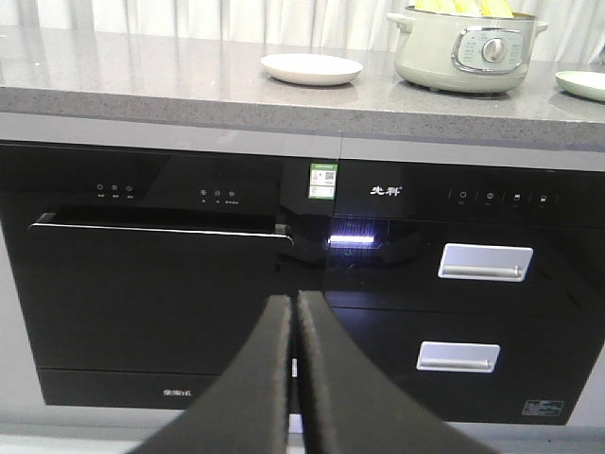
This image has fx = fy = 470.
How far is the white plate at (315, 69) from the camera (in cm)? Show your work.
Real size ≈ 17.5 cm
Opposite edges: (263, 67), (360, 72)
Apparent size = sqrt((360 - 263)^2 + (72 - 67)^2) = 97 px
Distance from the camera = focal length * real size / apparent size = 470 * 17.5 / 97 = 84.8 cm
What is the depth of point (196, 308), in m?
0.932
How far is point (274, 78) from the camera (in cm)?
88.5
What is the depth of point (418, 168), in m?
0.789
